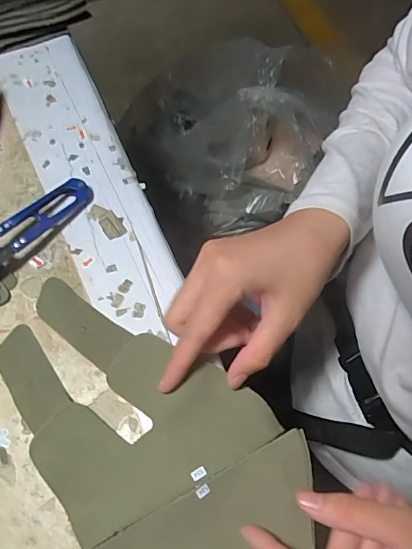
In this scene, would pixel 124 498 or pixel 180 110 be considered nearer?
pixel 124 498

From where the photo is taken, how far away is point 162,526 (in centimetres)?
23.0

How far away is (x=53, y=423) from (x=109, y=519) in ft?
0.213

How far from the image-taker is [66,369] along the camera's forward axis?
277 mm

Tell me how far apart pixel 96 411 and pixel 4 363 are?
0.224 feet

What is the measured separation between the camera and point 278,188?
22.56 inches

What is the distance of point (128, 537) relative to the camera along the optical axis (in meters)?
0.228

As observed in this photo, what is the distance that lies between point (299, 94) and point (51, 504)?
45.7 centimetres

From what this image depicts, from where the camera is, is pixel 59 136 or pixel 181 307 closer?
pixel 181 307

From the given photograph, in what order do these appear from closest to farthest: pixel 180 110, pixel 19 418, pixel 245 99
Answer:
pixel 19 418 → pixel 245 99 → pixel 180 110

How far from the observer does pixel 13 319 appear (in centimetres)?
29.6

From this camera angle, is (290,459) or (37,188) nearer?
(290,459)

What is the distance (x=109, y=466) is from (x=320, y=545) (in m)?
0.128

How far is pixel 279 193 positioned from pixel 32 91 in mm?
306

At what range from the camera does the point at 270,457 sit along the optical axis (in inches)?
9.97

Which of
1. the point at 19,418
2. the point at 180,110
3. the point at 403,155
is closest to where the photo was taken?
the point at 403,155

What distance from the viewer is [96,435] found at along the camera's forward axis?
256 mm

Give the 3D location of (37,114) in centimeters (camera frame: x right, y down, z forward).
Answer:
(-13.1, -12.0, 36.9)

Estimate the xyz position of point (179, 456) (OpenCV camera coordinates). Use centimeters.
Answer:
(-1.5, 11.0, 25.1)

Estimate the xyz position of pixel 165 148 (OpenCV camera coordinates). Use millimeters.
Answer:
(-55, -167, 639)

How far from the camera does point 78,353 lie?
0.282m

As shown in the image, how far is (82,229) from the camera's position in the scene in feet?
1.070

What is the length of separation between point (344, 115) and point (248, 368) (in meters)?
0.226
